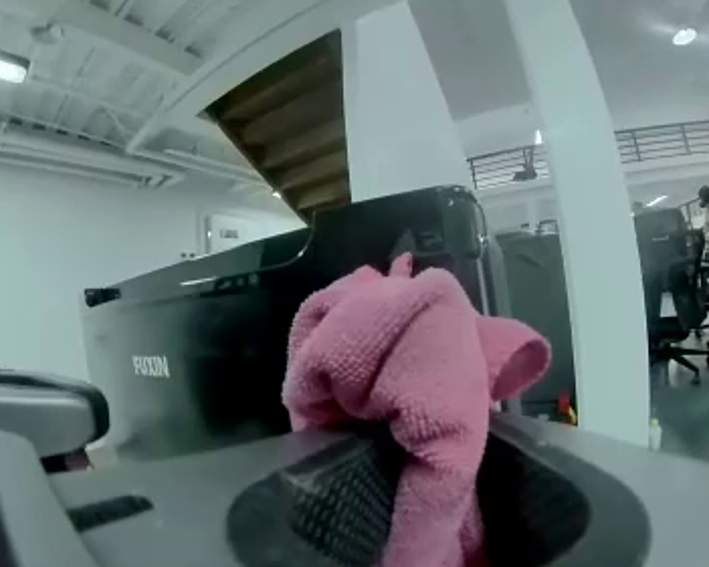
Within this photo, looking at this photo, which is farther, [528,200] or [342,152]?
[528,200]

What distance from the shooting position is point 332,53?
1701mm

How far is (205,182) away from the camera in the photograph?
365.1 cm

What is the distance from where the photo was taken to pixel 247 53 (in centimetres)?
158.9

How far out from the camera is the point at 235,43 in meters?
1.563

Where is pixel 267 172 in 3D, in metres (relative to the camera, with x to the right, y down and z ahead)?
(-0.829, -1.006, 2.782)

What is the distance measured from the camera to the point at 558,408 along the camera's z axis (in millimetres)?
1084

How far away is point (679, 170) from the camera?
352.3 centimetres

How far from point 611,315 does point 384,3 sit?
179.7 cm

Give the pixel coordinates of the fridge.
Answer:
(231, 329)

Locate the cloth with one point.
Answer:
(407,386)

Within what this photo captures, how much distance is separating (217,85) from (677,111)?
7.479 m

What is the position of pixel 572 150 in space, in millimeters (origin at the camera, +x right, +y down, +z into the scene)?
(633, -404, 704)

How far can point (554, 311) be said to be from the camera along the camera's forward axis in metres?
1.124

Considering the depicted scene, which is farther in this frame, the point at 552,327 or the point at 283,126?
the point at 283,126

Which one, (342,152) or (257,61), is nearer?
(257,61)

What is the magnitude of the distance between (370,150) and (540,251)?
0.931 metres

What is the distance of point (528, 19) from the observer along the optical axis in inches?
28.56

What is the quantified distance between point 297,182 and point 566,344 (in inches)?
98.50
